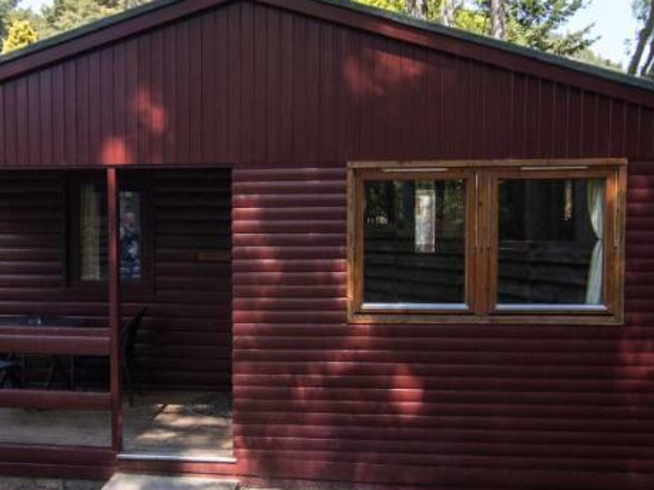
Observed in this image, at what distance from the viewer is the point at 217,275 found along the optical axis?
835 cm

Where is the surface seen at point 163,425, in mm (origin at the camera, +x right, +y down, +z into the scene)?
(-1503, 1627, 7075)

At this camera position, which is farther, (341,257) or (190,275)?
(190,275)

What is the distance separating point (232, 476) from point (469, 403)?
182 centimetres

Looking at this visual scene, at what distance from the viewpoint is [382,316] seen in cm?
582

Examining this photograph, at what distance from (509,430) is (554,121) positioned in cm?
219

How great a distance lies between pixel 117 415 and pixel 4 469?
42.4 inches

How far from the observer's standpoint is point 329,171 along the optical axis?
583 cm

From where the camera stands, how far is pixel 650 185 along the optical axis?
567 centimetres

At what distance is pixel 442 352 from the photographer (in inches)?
228

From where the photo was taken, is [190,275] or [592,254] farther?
[190,275]

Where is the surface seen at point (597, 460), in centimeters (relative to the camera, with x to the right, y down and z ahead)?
(187, 152, 576)

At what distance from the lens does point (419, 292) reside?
5.89 metres

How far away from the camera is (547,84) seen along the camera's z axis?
5692mm

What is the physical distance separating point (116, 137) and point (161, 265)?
8.84 ft

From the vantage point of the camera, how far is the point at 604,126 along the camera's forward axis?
18.6 ft

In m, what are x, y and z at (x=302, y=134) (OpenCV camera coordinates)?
(-0.20, -0.80, 5.84)

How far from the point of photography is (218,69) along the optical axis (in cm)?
585

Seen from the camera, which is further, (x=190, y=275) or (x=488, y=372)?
(x=190, y=275)

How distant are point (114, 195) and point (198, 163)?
2.31 ft

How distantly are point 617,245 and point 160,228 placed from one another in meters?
4.64
